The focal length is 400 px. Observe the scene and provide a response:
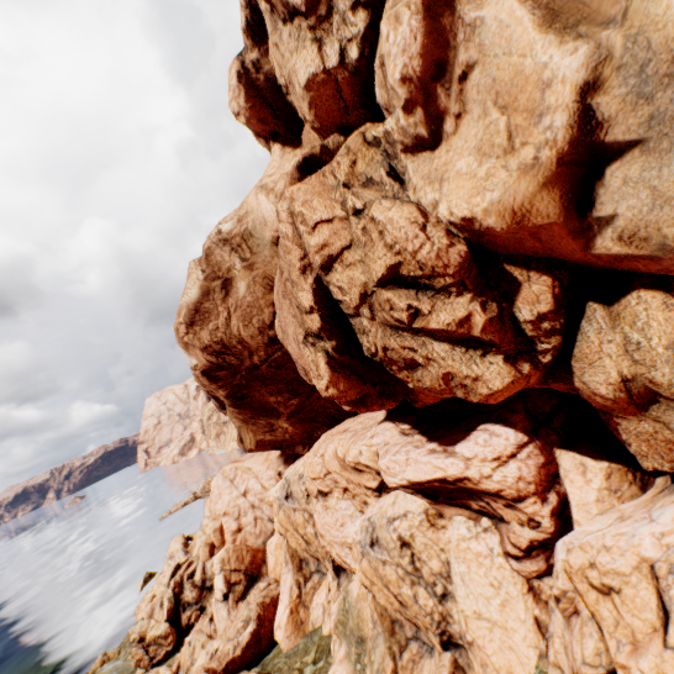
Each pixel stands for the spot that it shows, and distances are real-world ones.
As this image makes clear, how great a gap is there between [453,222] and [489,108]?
2.14 m

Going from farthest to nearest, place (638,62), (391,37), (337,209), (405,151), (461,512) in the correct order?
(461,512)
(337,209)
(405,151)
(391,37)
(638,62)

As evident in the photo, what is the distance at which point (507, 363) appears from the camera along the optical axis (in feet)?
32.1

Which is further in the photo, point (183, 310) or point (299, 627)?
point (299, 627)

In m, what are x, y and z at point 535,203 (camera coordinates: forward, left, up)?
(7.28, -3.50, 2.39)

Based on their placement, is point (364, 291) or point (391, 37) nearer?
point (391, 37)

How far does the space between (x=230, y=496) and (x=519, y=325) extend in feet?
108

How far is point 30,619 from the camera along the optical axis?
50.4 m

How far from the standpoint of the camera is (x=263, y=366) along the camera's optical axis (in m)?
23.3

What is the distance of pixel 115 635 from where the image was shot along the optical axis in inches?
1465

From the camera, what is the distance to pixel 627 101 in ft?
19.8

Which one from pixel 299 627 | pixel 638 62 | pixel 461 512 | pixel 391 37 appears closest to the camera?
pixel 638 62

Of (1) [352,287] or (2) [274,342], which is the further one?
(2) [274,342]

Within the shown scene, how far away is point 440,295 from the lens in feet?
31.5

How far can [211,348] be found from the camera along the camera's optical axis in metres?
23.3

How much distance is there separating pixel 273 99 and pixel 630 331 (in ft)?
59.1

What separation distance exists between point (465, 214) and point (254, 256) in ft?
48.7

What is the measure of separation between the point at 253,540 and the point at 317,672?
14.4 meters

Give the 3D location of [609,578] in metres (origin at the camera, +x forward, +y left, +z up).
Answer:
(8.37, -5.51, -4.92)

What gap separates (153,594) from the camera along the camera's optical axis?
3639cm

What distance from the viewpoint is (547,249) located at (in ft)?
27.7

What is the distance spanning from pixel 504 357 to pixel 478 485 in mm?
5772

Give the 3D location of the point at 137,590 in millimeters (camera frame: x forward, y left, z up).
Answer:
(45162, 23698, -29972)
